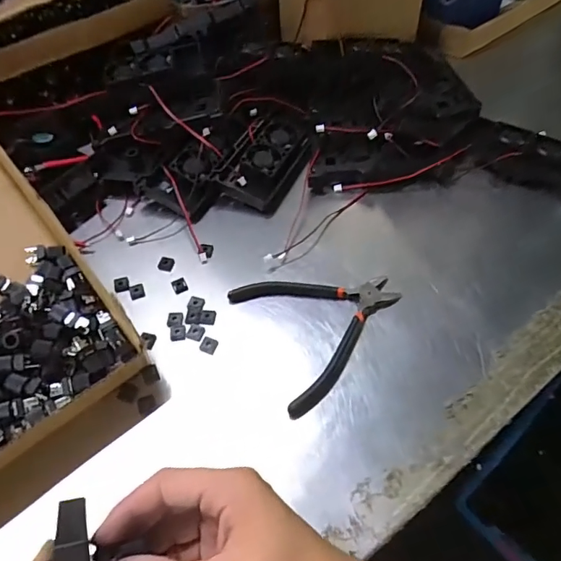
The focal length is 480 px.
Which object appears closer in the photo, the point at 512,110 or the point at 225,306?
the point at 225,306

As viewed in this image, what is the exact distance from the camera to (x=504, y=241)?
0.470 meters

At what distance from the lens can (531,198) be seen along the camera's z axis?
0.496m

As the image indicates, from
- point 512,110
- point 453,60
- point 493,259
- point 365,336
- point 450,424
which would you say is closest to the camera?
point 450,424

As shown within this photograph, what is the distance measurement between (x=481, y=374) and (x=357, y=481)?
5.30 inches

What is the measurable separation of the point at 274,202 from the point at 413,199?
0.152 metres

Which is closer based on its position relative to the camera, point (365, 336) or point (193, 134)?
point (365, 336)

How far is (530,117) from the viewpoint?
1.071 metres

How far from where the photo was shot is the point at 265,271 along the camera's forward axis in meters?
0.462

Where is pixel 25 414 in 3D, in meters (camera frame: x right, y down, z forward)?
(-0.191, 0.101, 0.358)

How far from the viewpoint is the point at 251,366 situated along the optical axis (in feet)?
1.349

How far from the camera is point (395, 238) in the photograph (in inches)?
19.15

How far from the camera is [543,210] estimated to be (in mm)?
489

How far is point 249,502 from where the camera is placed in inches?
9.30

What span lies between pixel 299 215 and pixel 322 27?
9.94 inches

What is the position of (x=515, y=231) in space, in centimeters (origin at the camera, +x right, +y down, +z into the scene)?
(23.5, -4.9, 47.7)

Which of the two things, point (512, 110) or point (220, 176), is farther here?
point (512, 110)

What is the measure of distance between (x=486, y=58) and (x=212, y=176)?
0.950 metres

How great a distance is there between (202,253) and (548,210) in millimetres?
355

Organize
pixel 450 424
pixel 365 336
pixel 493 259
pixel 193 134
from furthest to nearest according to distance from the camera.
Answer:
pixel 193 134 > pixel 493 259 > pixel 365 336 > pixel 450 424

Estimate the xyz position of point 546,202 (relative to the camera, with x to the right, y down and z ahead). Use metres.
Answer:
(0.275, -0.081, 0.491)

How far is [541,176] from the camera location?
0.495 m

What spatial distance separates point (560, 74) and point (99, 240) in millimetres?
970
